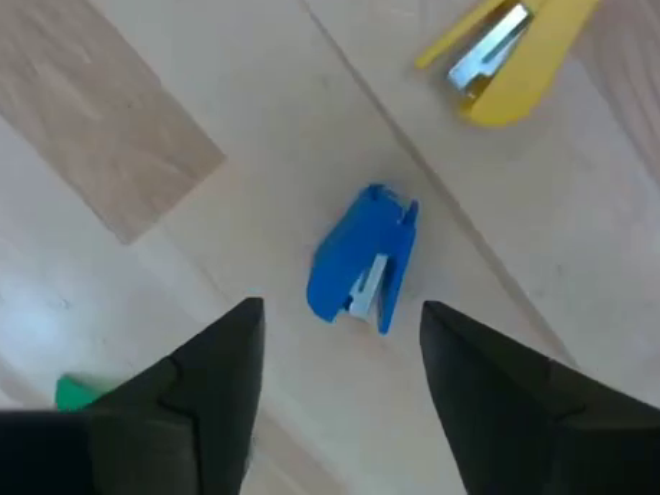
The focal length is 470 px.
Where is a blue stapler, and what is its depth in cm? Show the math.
Position in the image: (364, 251)
Endpoints: (346, 311), (382, 185)
Apparent size = √((382 − 346)² + (311 − 185)²) = 131 px
Actual size ≈ 3.7 cm
Distance from the camera = focal length × actual size / apparent size = 470 × 3.7 / 131 = 13.3 cm
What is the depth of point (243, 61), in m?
0.127
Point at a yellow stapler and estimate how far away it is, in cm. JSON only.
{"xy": [526, 22], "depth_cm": 10.3}
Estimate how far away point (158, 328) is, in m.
0.163
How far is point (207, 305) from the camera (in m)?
0.157
